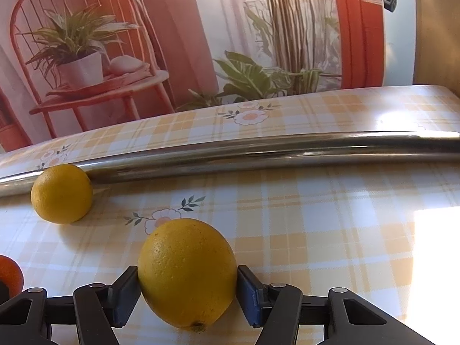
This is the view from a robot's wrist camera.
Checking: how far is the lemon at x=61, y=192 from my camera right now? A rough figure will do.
About 23 centimetres.
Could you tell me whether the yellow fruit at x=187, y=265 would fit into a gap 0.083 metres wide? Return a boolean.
True
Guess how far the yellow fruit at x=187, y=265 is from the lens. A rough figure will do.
Estimated at 12 centimetres.
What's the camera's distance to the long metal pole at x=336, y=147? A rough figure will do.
20 centimetres.
